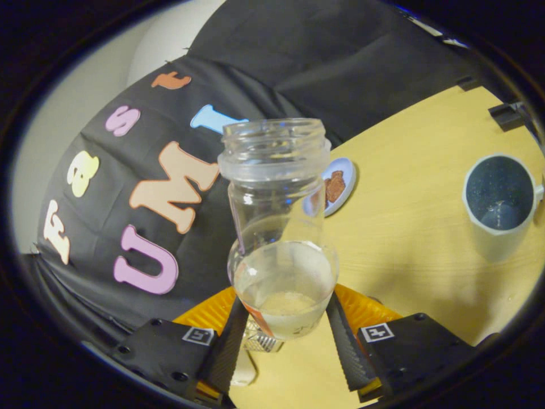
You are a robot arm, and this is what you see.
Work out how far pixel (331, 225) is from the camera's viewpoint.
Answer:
16.3 in
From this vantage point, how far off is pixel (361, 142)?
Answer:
21.0 in
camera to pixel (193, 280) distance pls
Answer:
24.5 in
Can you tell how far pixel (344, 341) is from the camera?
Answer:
2.5 in
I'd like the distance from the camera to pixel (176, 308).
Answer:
22.2 in
